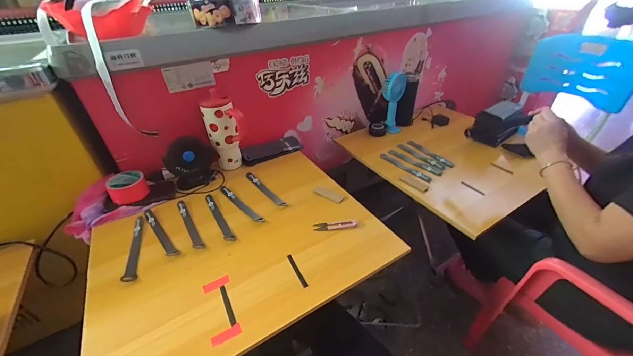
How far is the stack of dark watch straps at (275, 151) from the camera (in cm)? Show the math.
Edge pixels: (242, 158), (298, 140)
Actual size ≈ 19.6 cm
Apparent size = √((298 - 242)² + (158 - 140)²) = 59 px
Focal length ≈ 270 px
Depth = focal length × actual size / apparent size = 270 × 19.6 / 59 = 89.7 cm
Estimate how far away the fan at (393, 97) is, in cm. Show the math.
Edge pixels: (397, 71), (388, 133)
Actual size ≈ 23.3 cm
Apparent size = √((397 - 388)² + (133 - 71)²) = 63 px
Depth = focal length × actual size / apparent size = 270 × 23.3 / 63 = 99.9 cm
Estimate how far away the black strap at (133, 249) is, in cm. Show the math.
Edge pixels: (143, 217), (125, 282)
Actual size ≈ 15.1 cm
Apparent size = √((143 - 125)² + (282 - 217)²) = 67 px
Depth = focal length × actual size / apparent size = 270 × 15.1 / 67 = 60.9 cm
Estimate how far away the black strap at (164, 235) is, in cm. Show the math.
Edge pixels: (144, 211), (174, 255)
Actual size ≈ 12.6 cm
Apparent size = √((174 - 144)² + (255 - 211)²) = 53 px
Depth = focal length × actual size / apparent size = 270 × 12.6 / 53 = 64.2 cm
